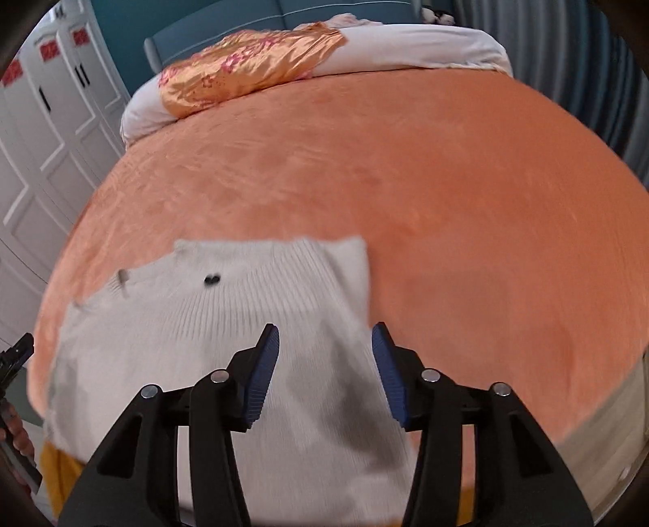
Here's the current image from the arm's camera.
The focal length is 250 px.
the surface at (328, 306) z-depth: 19.2cm
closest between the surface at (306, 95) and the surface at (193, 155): the surface at (193, 155)
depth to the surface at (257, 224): 29.5cm
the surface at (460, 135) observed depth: 33.7cm
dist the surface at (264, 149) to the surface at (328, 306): 33.8cm
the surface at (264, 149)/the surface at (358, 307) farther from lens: the surface at (264, 149)
